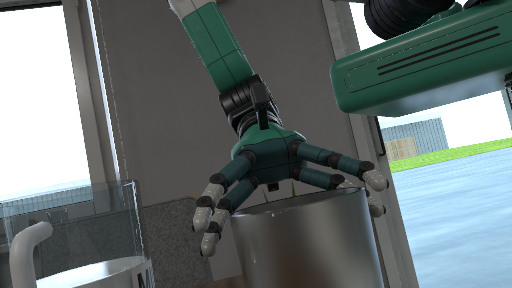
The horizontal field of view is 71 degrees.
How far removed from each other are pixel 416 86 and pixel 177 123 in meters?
1.227

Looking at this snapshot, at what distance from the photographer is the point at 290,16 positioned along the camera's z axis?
5.579ft

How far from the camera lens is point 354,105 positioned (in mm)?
495

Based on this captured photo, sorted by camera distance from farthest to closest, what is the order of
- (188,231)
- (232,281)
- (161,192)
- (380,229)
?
(380,229)
(161,192)
(188,231)
(232,281)

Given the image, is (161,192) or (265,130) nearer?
(265,130)

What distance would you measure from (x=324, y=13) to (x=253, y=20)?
0.344 metres

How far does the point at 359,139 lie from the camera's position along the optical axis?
5.439 feet

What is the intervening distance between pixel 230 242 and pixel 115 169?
0.589m

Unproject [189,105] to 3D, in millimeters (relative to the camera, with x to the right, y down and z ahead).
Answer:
(-288, -167, 1571)

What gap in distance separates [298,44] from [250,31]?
0.758 ft

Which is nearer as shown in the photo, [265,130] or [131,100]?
[265,130]

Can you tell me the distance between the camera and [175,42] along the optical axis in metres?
1.599

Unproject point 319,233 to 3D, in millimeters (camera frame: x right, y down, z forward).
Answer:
(50, 70, 285)

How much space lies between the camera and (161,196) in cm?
150.2

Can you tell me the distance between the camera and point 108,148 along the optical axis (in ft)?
5.140

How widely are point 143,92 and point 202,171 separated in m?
0.422

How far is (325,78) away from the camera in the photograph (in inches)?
66.36

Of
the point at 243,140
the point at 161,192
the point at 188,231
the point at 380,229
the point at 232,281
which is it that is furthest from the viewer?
the point at 380,229

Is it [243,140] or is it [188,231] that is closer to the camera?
[243,140]

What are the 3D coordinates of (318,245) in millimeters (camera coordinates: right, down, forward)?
(49, 80, 284)

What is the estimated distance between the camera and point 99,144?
1.543 metres

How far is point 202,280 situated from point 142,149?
710 millimetres

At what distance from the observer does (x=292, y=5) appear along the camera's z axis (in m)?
1.710
